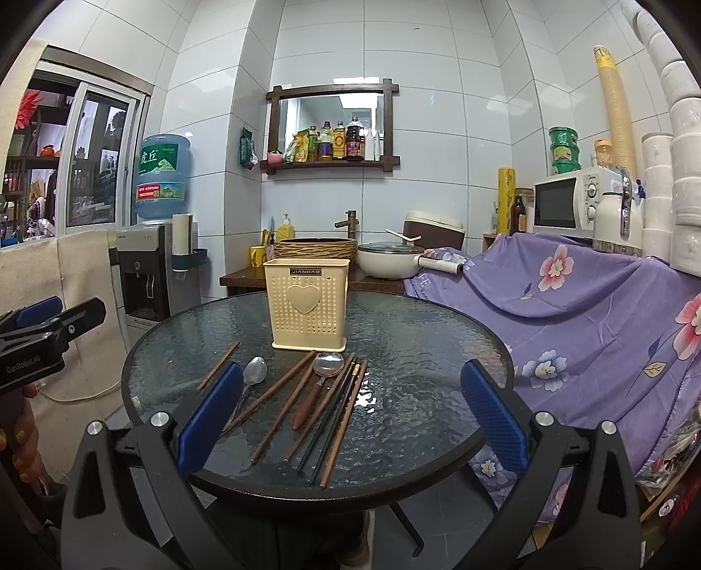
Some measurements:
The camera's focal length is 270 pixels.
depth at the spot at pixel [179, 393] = 305 mm
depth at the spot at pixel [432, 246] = 1199 mm
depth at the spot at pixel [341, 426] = 273 mm
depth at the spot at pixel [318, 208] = 1471 mm
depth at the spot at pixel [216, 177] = 1081 mm
